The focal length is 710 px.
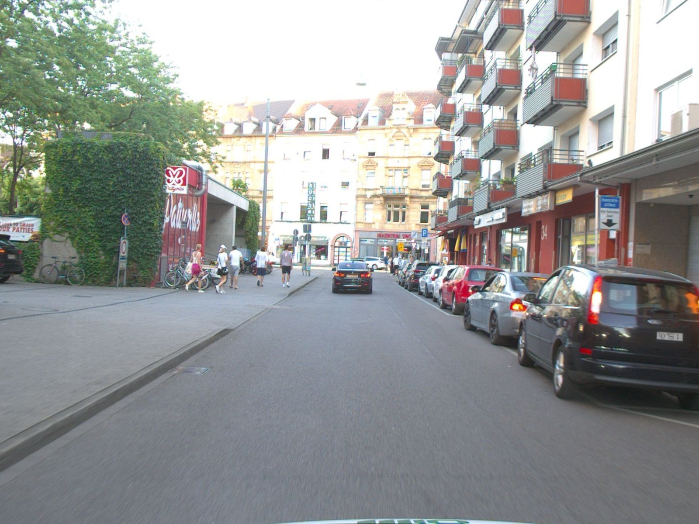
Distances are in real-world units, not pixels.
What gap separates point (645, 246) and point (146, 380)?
15832 mm

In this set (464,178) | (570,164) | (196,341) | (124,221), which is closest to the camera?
(196,341)

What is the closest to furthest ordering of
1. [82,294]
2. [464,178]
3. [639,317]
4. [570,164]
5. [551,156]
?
[639,317] < [82,294] < [570,164] < [551,156] < [464,178]

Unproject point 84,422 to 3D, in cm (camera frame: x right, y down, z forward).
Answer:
(-244, 141, 659)

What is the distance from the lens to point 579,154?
2439cm

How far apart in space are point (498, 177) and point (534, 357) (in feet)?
102

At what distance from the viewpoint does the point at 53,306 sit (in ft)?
55.9

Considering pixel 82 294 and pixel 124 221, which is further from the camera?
pixel 124 221

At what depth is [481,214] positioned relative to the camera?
3725 cm

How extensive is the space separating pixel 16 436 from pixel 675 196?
17.1 metres

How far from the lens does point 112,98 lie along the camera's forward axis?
1497 inches

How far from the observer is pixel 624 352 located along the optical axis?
25.4 ft

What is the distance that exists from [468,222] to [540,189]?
21.3 m

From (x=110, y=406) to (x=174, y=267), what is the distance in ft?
78.3

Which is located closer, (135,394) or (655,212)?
(135,394)

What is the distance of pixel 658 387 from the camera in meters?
7.99

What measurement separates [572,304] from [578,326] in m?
0.47

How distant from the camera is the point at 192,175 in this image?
3292 cm

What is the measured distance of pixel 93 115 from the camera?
112 ft

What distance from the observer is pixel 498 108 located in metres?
39.5

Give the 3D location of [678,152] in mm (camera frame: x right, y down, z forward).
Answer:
(7271, -2312, 15339)

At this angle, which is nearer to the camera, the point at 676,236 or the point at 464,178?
the point at 676,236

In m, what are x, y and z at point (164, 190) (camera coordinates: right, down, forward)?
(-7.05, -2.62, 27.23)
